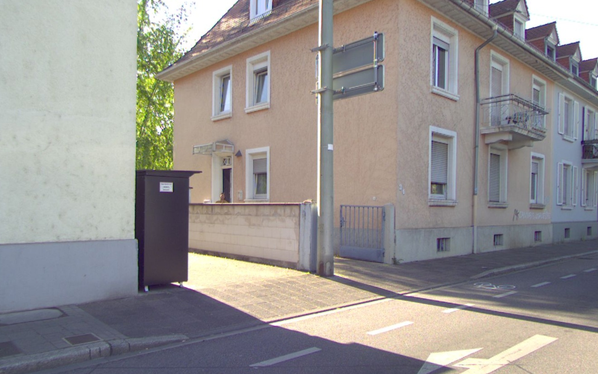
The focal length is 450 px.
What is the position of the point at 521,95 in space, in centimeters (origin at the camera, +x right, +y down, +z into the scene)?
(712, -283, 1569)

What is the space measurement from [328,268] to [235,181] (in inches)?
337

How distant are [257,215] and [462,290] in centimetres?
487

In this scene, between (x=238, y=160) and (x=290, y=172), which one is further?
(x=238, y=160)

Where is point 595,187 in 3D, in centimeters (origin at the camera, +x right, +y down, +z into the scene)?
(1628, 5, 2702)

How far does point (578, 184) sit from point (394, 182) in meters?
16.1

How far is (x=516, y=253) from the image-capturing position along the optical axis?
15782 millimetres

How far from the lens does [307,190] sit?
1477 centimetres

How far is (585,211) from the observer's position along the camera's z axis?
2529 centimetres

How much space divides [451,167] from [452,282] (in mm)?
5694

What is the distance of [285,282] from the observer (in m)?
8.55

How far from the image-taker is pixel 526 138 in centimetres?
1778

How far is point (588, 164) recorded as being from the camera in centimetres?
2560

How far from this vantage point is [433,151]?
14.2 metres

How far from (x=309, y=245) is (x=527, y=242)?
12.9 m

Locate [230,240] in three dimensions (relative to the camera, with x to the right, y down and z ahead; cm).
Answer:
(-185, 139, 1192)

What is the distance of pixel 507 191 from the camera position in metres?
18.0

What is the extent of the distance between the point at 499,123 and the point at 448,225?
13.4ft

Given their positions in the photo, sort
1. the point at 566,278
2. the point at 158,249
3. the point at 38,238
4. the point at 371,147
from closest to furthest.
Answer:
the point at 38,238 < the point at 158,249 < the point at 566,278 < the point at 371,147

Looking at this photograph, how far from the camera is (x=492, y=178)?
1730cm

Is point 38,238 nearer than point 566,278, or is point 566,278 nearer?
point 38,238

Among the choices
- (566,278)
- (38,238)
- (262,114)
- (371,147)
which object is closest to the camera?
(38,238)
